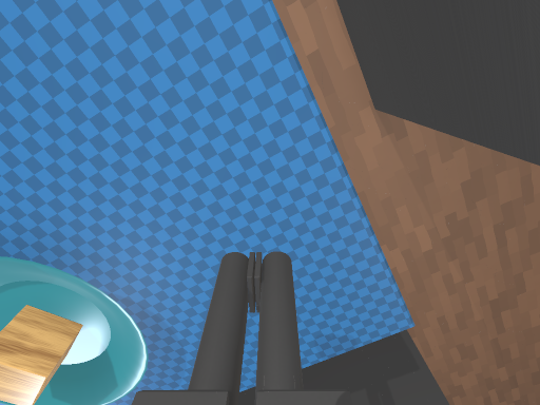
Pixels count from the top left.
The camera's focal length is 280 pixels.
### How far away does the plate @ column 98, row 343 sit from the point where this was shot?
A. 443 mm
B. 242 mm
B. 242 mm

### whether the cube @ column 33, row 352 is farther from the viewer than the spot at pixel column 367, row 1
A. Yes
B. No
B. No

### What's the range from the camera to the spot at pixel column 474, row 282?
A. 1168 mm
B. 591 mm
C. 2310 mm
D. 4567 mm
A. 1168 mm

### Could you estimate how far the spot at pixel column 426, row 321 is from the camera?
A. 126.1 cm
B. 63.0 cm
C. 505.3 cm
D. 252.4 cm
A. 126.1 cm

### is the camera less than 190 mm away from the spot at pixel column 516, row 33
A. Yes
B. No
B. No

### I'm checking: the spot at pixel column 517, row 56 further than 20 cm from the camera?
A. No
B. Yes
B. Yes

